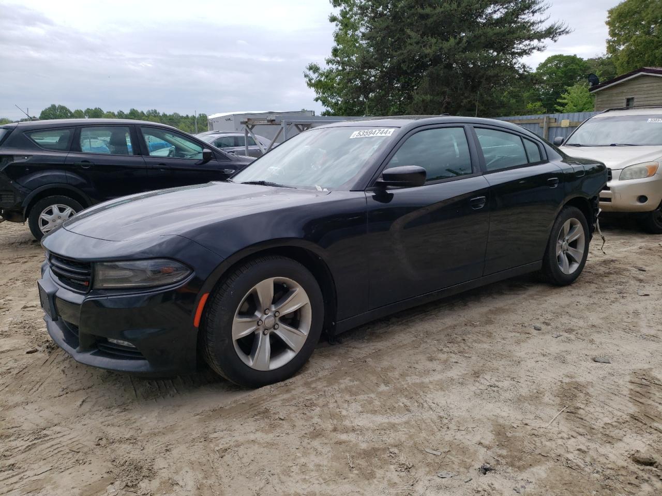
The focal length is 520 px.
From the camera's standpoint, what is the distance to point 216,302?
2.73 meters

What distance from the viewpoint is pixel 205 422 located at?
270 centimetres

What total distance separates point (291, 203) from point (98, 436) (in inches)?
63.6

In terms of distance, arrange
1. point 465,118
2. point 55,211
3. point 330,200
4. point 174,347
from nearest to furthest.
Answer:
point 174,347 → point 330,200 → point 465,118 → point 55,211

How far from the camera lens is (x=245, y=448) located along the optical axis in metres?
2.48

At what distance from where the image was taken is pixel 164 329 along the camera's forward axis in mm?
2629

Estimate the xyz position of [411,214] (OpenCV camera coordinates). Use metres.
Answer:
(0.55, -0.23, 3.54)

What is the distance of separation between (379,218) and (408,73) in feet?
85.1

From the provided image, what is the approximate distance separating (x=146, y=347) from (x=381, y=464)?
4.23ft

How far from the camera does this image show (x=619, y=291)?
4.82m

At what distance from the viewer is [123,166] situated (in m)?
7.14

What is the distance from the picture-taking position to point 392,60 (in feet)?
88.0

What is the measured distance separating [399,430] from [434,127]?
2297mm

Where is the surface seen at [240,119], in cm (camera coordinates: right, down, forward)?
(-422, -604, 2438)

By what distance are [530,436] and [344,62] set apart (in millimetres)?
28407

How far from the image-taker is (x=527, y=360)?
3.39 metres

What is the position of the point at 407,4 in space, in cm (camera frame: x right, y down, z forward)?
(378, -1199, 2567)

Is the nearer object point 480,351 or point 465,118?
point 480,351

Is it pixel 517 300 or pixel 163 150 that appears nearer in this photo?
pixel 517 300

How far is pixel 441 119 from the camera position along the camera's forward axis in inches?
158

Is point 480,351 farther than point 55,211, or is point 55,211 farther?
point 55,211

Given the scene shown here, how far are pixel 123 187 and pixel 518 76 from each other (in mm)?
24826

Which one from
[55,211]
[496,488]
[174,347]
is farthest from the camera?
[55,211]
